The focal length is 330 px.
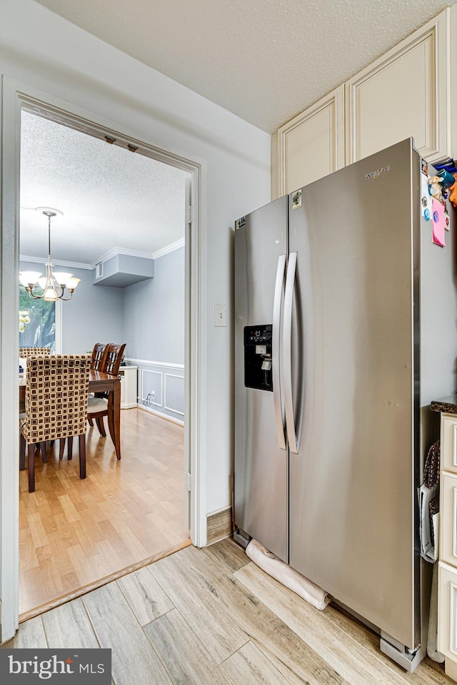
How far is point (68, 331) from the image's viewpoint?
5684mm

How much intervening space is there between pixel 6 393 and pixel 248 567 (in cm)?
137

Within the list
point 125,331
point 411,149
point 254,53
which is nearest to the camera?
point 411,149

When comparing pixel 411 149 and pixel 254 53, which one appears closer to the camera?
pixel 411 149

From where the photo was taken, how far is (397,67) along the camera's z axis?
1461 mm

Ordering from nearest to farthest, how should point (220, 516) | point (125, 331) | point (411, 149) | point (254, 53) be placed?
point (411, 149) → point (254, 53) → point (220, 516) → point (125, 331)

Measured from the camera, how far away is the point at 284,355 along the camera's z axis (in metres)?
1.45

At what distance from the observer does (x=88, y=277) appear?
5.93 m

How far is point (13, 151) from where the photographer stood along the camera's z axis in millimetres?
1256

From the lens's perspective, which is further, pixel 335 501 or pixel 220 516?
pixel 220 516

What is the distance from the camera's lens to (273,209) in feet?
5.22

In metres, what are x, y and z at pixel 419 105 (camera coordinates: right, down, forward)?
(0.80, -0.99, 1.39)

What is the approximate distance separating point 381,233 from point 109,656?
176cm

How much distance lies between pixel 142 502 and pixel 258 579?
1072 mm

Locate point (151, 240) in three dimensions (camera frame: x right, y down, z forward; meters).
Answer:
(-1.07, -1.41, 4.58)

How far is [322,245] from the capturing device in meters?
1.34

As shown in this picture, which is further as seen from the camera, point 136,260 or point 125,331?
point 125,331

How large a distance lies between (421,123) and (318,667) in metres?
2.09

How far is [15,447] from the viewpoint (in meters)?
1.27

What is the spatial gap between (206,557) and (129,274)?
13.8ft

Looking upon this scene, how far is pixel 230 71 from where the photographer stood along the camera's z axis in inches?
64.6

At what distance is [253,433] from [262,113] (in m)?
1.83

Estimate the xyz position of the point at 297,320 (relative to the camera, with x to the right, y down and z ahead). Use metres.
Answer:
(0.30, -0.09, 1.43)
